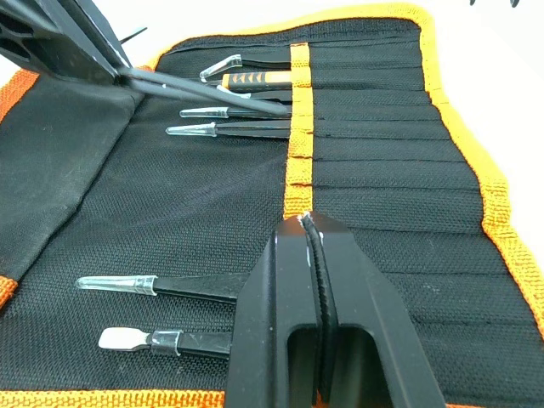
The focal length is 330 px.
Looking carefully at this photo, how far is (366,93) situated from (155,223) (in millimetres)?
114

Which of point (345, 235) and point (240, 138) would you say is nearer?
point (345, 235)

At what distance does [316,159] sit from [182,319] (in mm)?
76

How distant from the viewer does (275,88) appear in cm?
17.2

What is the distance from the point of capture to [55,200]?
12.9 centimetres

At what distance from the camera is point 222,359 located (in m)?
0.088

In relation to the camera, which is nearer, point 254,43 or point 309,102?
point 309,102

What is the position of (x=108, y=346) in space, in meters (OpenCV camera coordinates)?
(-0.044, 0.039, 0.089)

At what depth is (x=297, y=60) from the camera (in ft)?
0.586

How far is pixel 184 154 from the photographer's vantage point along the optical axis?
0.482ft

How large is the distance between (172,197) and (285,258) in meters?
0.072

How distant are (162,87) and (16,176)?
2.87 inches

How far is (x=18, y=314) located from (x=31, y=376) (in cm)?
2.2

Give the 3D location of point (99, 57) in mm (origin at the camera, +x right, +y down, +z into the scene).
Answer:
(-58, -48, 111)

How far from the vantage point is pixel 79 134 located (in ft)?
0.505

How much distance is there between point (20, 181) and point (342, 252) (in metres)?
0.134

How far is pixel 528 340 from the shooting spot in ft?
0.275

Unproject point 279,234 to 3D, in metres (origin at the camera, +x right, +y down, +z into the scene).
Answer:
(0.002, 0.008, 0.084)

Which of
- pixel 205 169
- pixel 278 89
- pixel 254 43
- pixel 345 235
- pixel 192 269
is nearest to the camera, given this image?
pixel 345 235

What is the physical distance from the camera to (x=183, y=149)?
0.149 m

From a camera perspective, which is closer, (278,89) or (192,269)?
(192,269)

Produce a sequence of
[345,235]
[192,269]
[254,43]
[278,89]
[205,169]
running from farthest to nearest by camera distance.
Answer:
[254,43] → [278,89] → [205,169] → [192,269] → [345,235]

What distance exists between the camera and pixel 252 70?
186 mm
